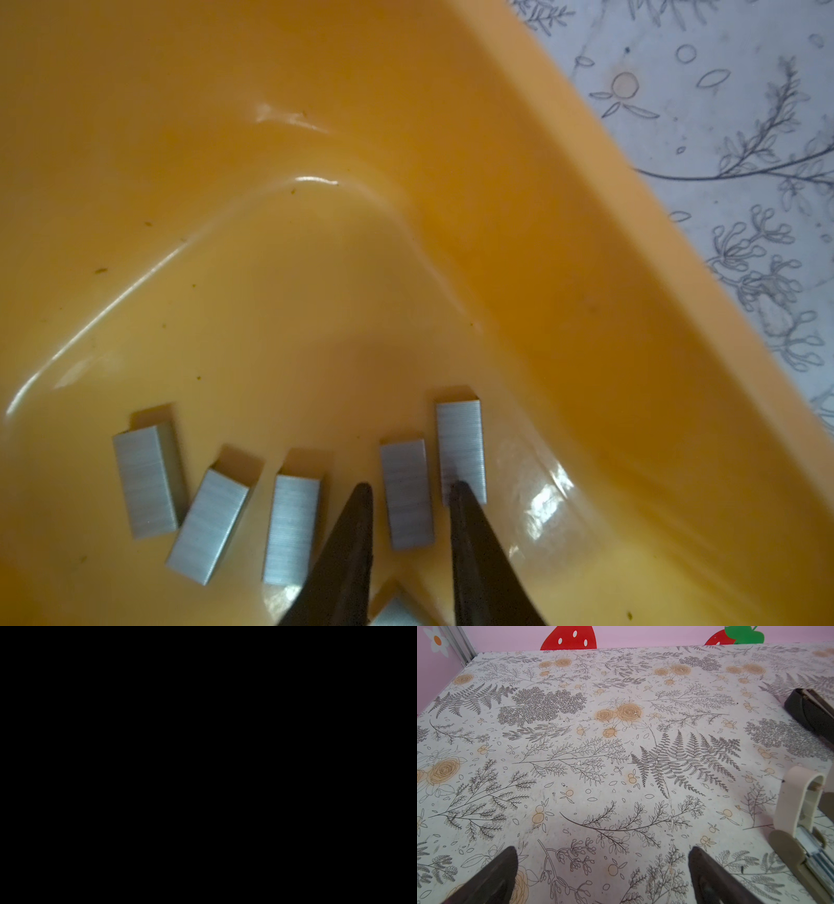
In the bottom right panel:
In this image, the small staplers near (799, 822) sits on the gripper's right.
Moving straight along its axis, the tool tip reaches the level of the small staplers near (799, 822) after 47 mm.
